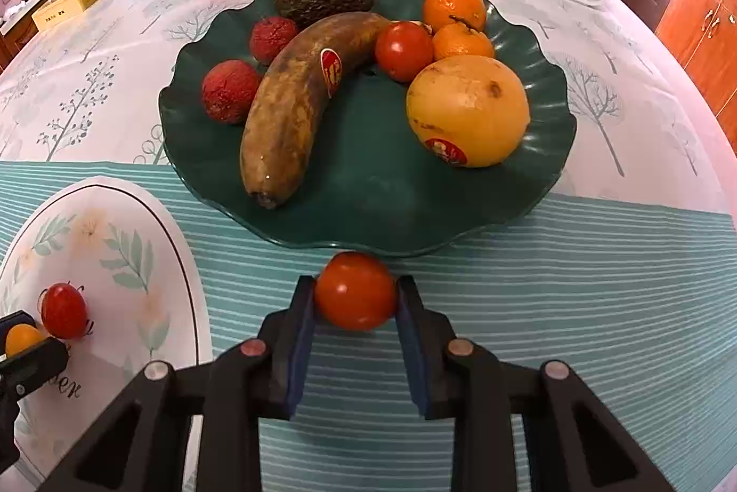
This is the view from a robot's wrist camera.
Measure the width of the red cherry tomato at pixel <355, 289> from the image. Use a full sentence.
The width of the red cherry tomato at pixel <355, 289> is 28 mm.

The green plate at pixel <375, 190> or the red cherry tomato at pixel <355, 289>, which one's closer? Use a full sentence.
Between the red cherry tomato at pixel <355, 289> and the green plate at pixel <375, 190>, the one that comes first in depth is the red cherry tomato.

